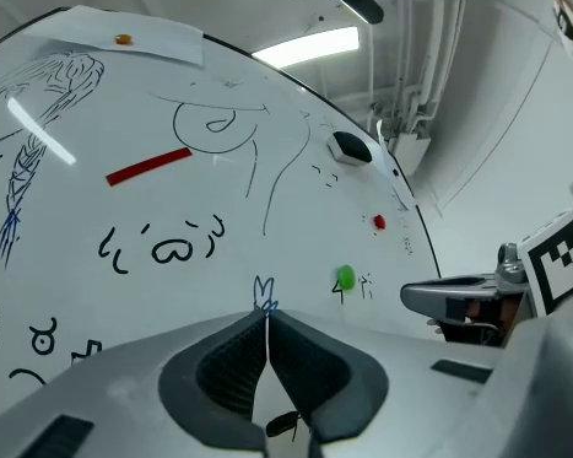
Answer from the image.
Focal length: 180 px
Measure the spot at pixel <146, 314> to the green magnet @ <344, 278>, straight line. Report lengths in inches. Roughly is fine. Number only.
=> 8
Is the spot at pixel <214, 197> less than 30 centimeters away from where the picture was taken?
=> Yes
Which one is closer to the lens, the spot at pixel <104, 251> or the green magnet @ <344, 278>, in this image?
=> spot at pixel <104, 251>
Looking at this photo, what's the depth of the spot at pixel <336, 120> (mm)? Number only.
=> 452
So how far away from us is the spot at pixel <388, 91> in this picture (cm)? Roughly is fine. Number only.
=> 198
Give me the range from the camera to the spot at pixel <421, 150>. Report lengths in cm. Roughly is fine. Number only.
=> 244
